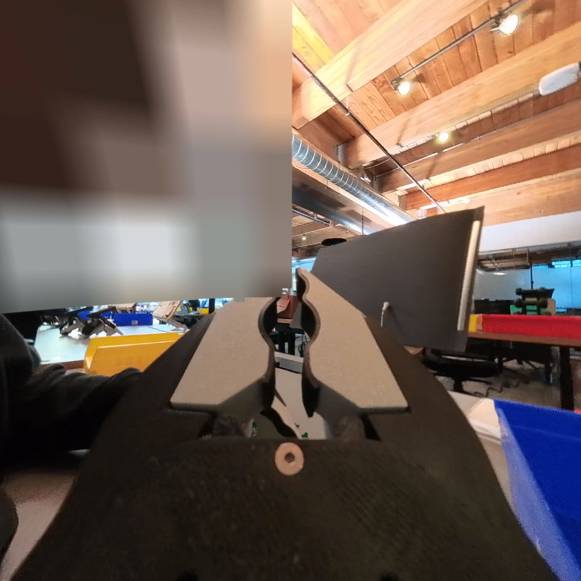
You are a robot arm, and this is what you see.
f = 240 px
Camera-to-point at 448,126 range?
~2.88 meters
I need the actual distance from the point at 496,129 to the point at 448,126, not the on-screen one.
~1.22 meters
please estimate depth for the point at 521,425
~0.28 meters
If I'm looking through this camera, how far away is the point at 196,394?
~0.07 meters
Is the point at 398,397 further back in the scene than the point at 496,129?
No
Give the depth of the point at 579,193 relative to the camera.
~4.69 meters
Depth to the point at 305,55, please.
~2.48 meters
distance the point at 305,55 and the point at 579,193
~5.86 meters
